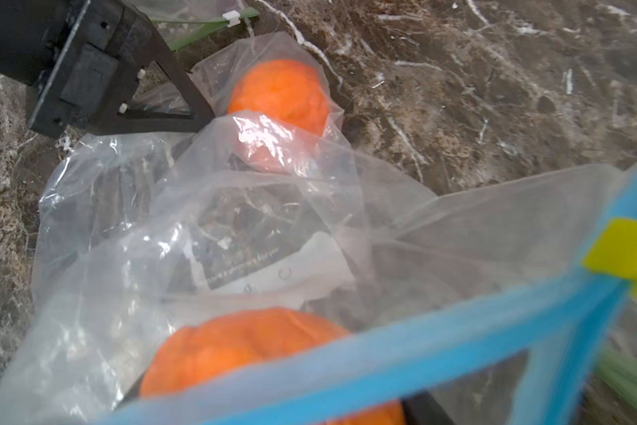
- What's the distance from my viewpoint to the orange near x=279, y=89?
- about 22.1 cm
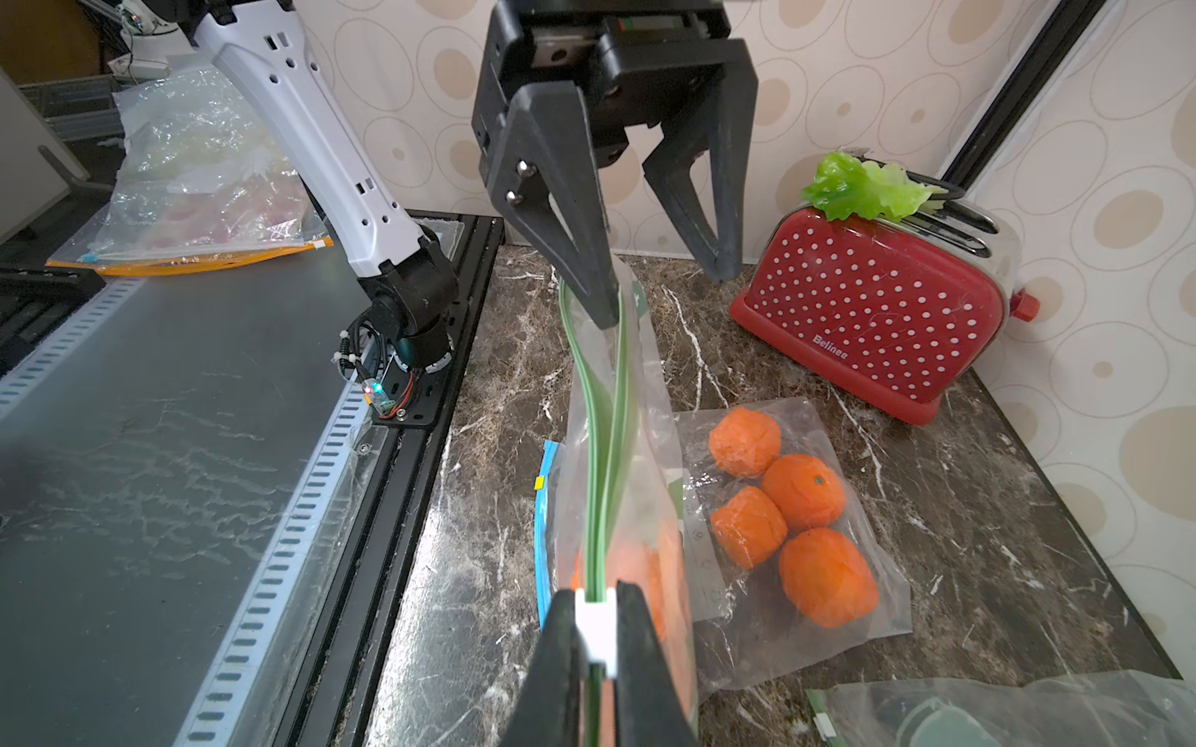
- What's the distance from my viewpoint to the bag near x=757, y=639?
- about 37.2 cm
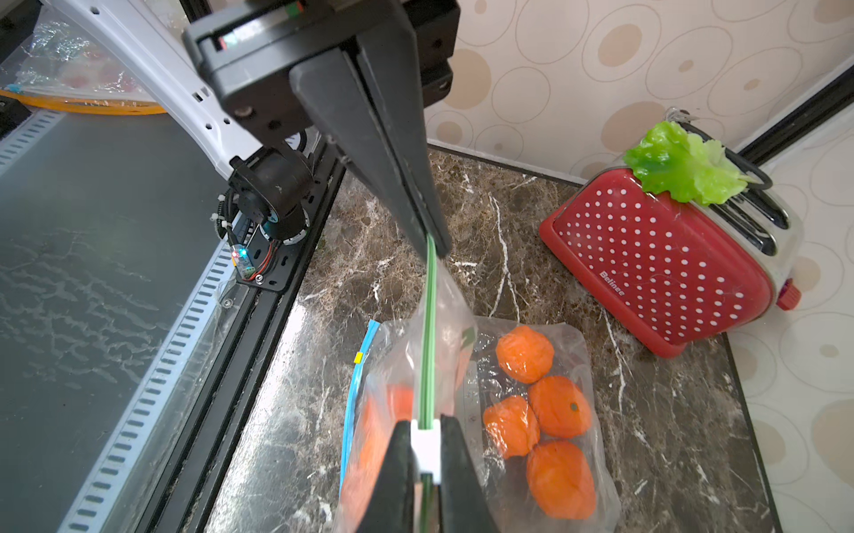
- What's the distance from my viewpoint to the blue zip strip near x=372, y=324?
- about 42.7 cm
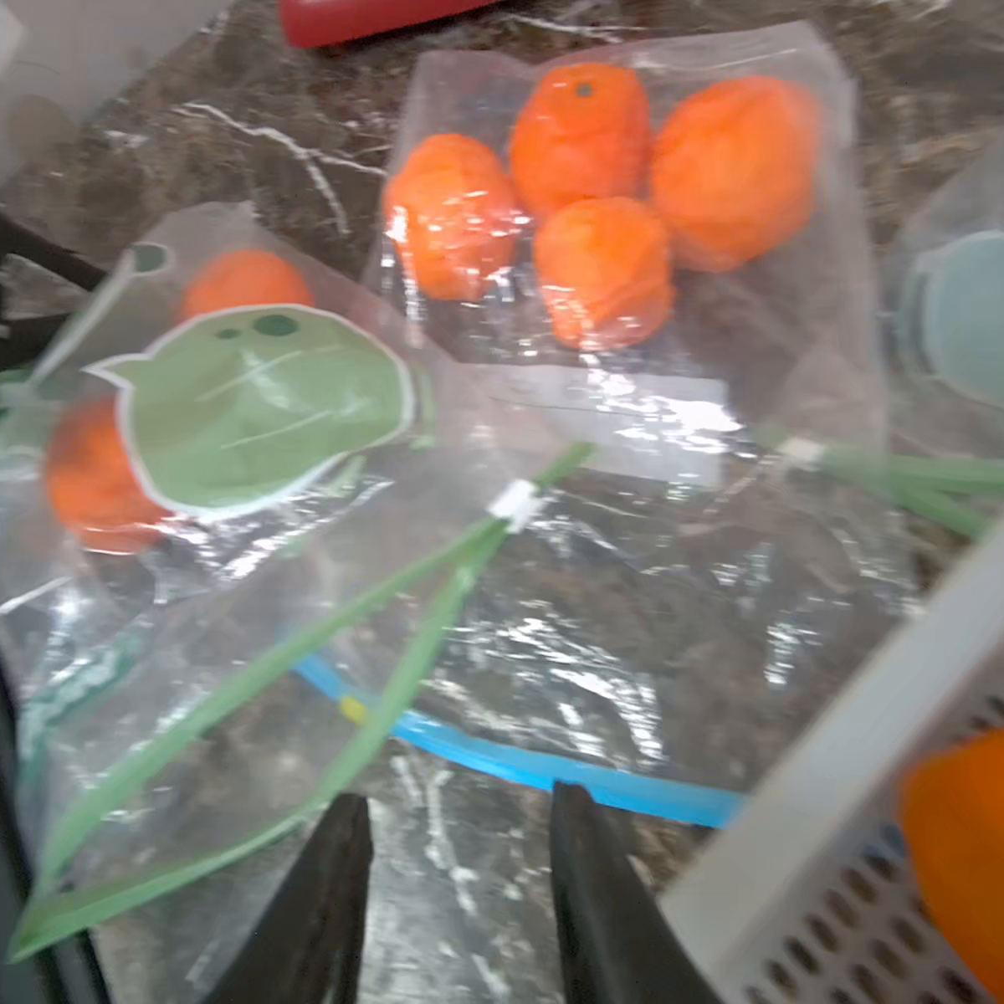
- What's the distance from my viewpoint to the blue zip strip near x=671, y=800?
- about 20.7 cm
